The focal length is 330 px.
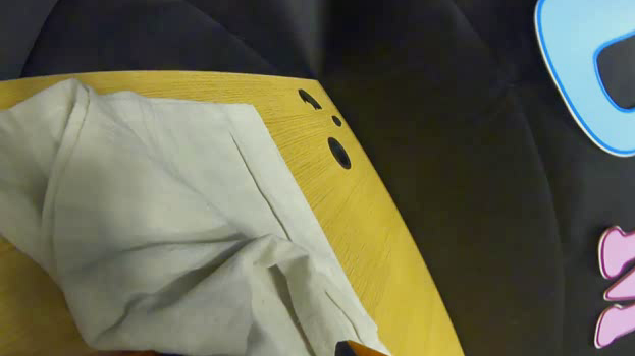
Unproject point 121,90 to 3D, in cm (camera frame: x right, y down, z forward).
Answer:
(-11.9, -6.7, 17.2)

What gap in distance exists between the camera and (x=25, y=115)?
3.74 inches

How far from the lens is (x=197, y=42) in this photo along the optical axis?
0.462 meters

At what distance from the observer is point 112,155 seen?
123 mm

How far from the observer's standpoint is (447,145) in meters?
0.499

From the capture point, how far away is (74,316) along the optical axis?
88 mm

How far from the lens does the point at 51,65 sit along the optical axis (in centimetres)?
31.9

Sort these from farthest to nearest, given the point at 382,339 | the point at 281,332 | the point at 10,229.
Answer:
the point at 382,339
the point at 281,332
the point at 10,229

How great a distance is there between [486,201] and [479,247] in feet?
0.348

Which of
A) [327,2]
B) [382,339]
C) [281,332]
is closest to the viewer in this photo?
[281,332]

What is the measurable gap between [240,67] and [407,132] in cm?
30.9

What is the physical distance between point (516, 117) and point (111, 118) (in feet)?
1.605

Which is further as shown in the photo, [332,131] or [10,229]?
[332,131]

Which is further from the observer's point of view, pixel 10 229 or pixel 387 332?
pixel 387 332

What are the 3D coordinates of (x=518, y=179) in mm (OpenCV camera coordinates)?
(321, -6, 449)

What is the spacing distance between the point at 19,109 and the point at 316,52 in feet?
1.638

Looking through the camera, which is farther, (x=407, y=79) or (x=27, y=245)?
(x=407, y=79)

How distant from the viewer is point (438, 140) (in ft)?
1.652

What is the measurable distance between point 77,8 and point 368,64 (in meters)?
0.452

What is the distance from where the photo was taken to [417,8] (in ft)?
1.347

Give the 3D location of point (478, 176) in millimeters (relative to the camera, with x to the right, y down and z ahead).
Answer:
(265, -8, 489)

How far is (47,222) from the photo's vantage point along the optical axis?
0.093 m

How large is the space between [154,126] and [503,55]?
0.450m
